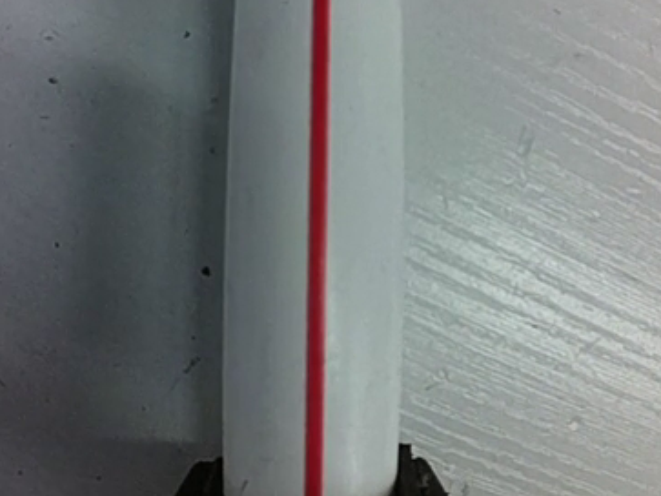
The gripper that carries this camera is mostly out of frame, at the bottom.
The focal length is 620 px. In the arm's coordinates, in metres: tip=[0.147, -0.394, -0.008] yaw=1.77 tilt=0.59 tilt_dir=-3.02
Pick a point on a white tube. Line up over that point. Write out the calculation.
White tube: pixel (268, 228)
Where the gripper would land: (317, 479)
Offset right in the image ≈ -0.007 m
Offset up in the image ≈ 0.041 m
Image right, in the arm's axes = (cos(yaw), sin(yaw)) = (cos(1.77), sin(1.77)) = (-0.198, 0.980)
Image up, in the arm's axes = (-sin(yaw), cos(yaw)) = (-0.980, -0.198)
Move = offset right × image right + offset up × image up = -0.007 × (-0.198, 0.980) + 0.041 × (-0.980, -0.198) = (-0.039, -0.015) m
New position = tip + move = (0.147, -0.394) + (-0.039, -0.015) = (0.108, -0.409) m
Length of the move = √((-0.039)² + (-0.015)²) = 0.042 m
Already lined up (within 0.02 m)? 0.042 ≥ 0.02, so no
